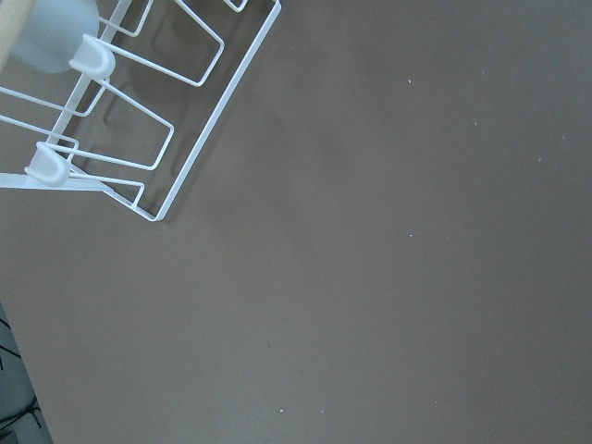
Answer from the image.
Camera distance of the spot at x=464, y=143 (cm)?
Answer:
36.7
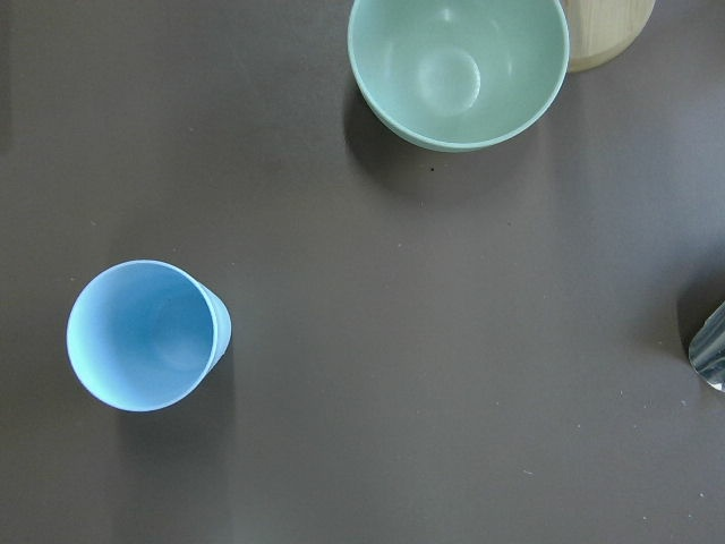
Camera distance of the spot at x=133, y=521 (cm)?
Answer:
34.0
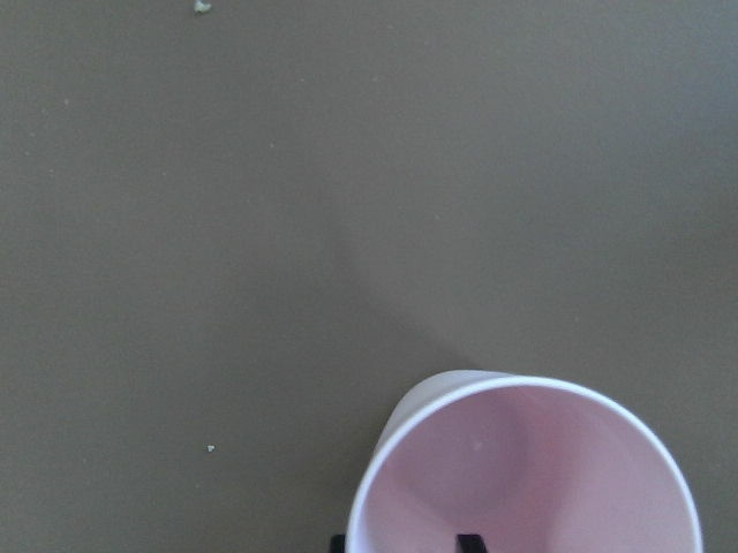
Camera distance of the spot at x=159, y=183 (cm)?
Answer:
20.5
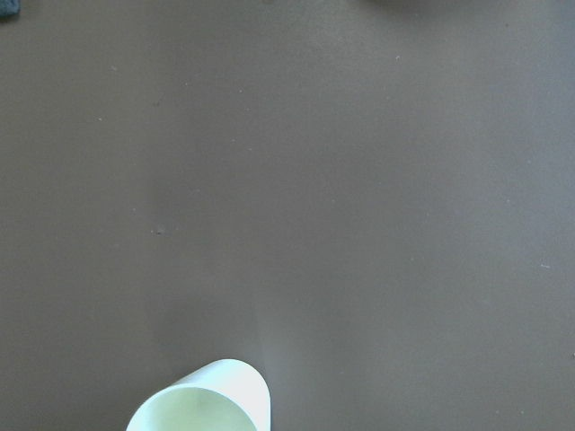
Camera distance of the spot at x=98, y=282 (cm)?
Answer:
30.4
